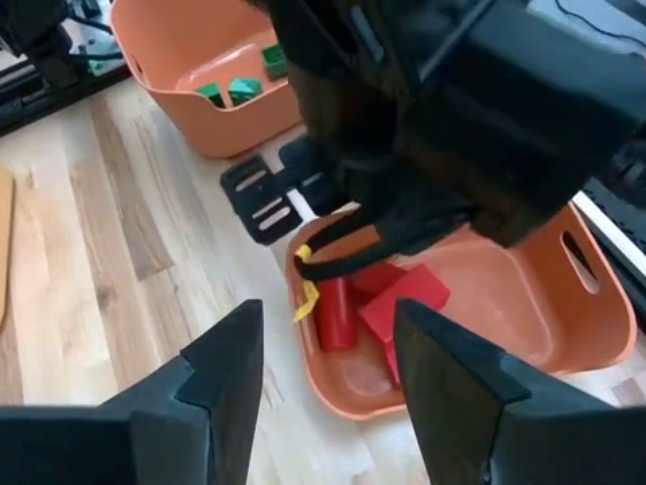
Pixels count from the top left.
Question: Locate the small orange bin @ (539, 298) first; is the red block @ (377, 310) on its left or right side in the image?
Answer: left

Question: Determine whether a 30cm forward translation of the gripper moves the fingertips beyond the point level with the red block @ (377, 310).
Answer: yes

